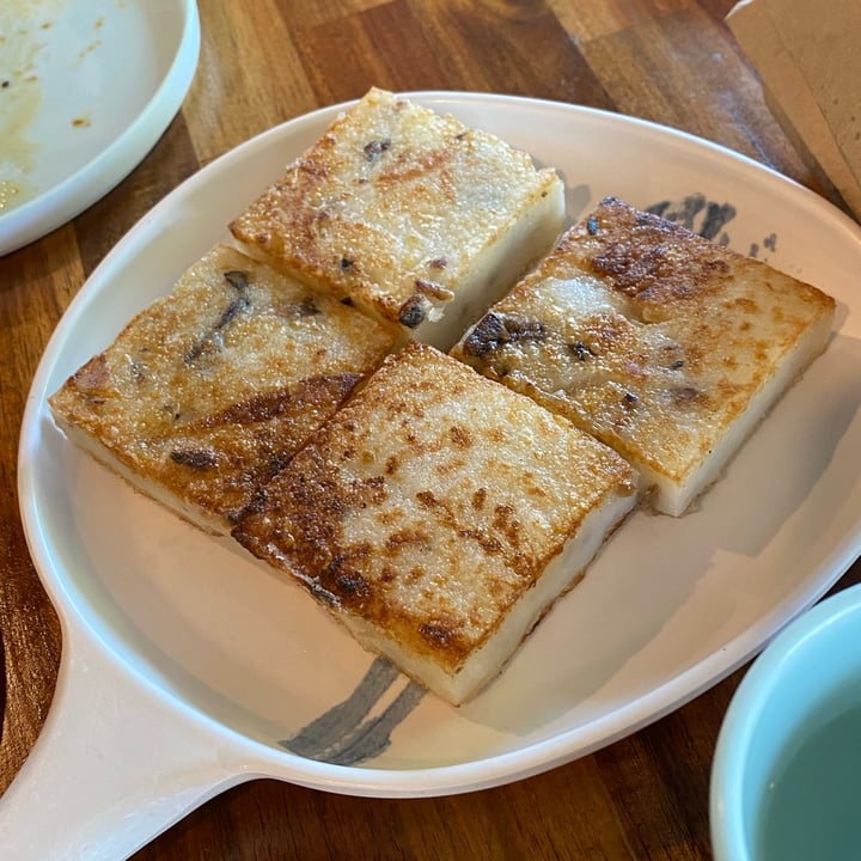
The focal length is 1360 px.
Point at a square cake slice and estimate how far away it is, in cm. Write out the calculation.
Position in the image: (441, 517)
Edge pixels: (237, 538), (635, 495)
Size in pixels = √((635 − 237)² + (538 − 495)²) = 400 px
True size ≈ 8.2 cm
Depth = focal length × true size / size in pixels = 1360 × 8.2 / 400 = 27.9 cm
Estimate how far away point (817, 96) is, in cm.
30.9
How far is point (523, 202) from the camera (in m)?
0.321
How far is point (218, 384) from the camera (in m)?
0.306
